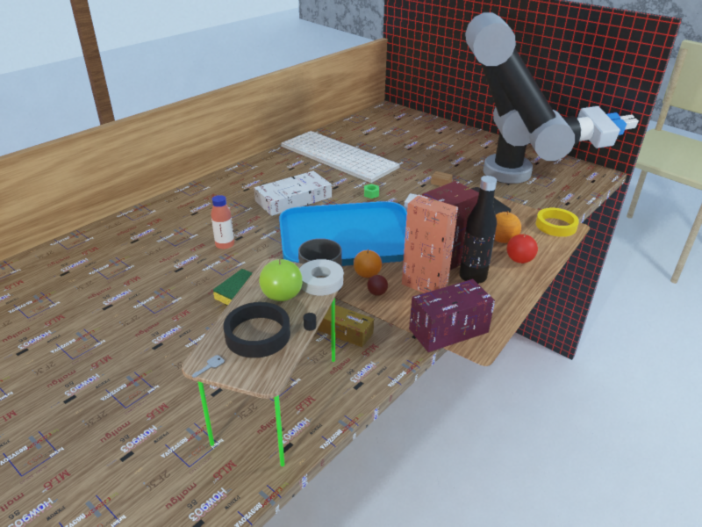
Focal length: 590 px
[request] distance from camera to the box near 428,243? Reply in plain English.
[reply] The box near 428,243 sits about 1.15 metres away.
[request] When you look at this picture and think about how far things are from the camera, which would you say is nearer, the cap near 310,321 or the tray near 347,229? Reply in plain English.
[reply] The cap is in front.
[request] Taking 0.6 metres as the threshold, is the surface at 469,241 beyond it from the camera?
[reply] yes
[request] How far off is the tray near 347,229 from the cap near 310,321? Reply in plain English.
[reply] About 0.60 metres apart.
